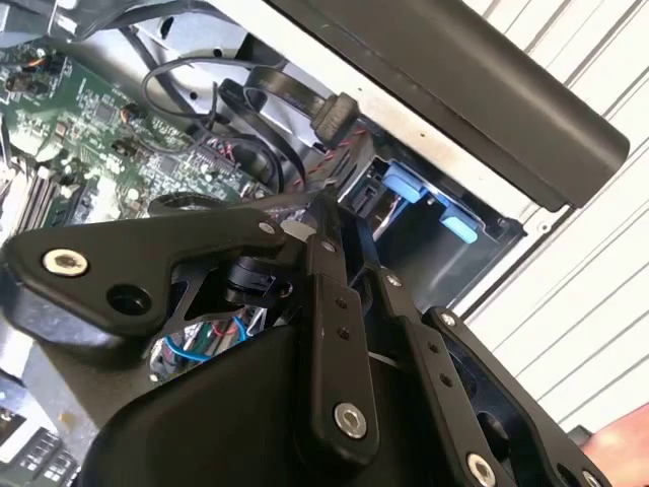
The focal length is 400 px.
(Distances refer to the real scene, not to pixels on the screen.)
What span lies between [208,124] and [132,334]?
0.834 feet

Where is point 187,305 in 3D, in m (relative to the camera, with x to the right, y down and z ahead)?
(-0.032, 0.015, 0.094)

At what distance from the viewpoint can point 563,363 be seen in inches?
14.65

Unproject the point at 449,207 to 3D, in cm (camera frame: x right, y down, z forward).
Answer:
(5.5, -1.5, 17.3)

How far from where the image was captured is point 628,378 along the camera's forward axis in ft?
1.234

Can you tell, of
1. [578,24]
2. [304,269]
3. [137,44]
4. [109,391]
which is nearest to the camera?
[109,391]

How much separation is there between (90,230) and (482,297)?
0.151 metres

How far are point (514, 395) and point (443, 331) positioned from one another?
0.023m

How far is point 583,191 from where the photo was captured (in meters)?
0.149

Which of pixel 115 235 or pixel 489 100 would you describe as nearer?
pixel 115 235

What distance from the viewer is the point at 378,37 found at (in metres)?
0.135

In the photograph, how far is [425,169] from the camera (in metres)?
0.168

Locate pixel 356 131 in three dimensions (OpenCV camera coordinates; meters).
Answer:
(0.018, -0.059, 0.217)

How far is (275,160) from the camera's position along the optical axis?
30.8cm

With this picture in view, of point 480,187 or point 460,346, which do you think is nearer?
point 460,346

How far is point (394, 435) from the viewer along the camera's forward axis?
76mm

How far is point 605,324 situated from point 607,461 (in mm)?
332

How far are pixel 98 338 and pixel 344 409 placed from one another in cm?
4.2

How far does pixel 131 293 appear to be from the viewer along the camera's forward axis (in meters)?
0.072

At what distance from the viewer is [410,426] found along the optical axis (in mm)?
79

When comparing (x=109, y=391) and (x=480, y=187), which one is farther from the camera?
(x=480, y=187)

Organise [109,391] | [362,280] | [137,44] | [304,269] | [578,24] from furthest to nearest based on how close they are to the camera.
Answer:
[137,44] > [578,24] > [362,280] > [304,269] > [109,391]

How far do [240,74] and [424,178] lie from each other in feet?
0.372
